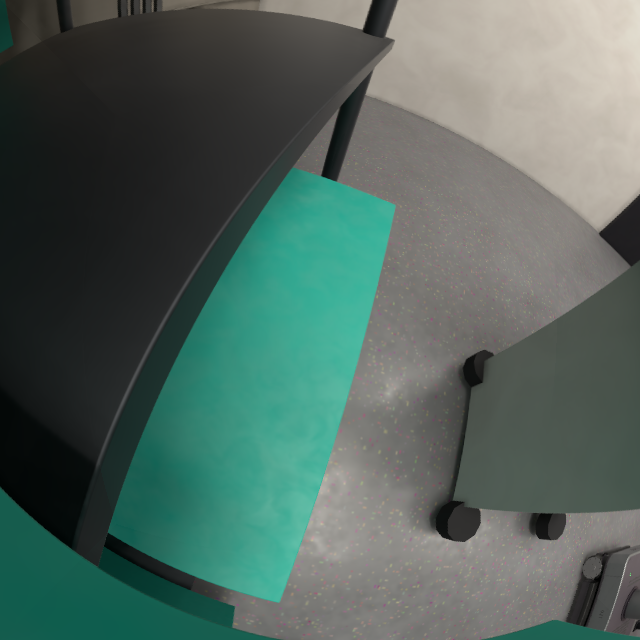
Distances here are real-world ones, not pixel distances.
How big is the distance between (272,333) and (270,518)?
213 mm

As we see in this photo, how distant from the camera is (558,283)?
1.520m

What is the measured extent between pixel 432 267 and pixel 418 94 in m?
1.821

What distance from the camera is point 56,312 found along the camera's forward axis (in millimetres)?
94

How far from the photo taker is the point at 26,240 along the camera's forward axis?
0.339ft

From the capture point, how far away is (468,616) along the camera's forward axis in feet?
2.091

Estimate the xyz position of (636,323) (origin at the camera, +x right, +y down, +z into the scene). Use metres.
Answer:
(0.677, 0.007, 0.389)

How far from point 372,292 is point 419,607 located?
3.550 ft

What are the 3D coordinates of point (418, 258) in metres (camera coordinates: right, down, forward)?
(0.445, -0.278, 1.295)

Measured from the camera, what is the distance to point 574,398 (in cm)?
52.0

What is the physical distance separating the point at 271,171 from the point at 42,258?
5.28 inches

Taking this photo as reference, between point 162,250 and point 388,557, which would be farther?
point 388,557

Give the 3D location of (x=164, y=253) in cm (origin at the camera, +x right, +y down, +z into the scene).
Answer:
(-6.7, -2.9, 11.7)

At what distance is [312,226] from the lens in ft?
1.463

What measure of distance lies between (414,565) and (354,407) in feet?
1.986

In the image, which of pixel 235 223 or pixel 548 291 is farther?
pixel 548 291

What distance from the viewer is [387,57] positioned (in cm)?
174.5

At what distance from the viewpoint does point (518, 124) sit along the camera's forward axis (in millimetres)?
1806

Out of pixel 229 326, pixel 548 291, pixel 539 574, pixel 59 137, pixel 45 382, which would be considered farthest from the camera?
pixel 548 291

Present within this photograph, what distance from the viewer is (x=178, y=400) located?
300 millimetres

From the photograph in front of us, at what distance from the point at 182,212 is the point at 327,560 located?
97.5 centimetres

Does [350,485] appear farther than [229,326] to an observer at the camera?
Yes

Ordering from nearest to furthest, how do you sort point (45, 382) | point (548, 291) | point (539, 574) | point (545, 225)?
1. point (45, 382)
2. point (539, 574)
3. point (548, 291)
4. point (545, 225)
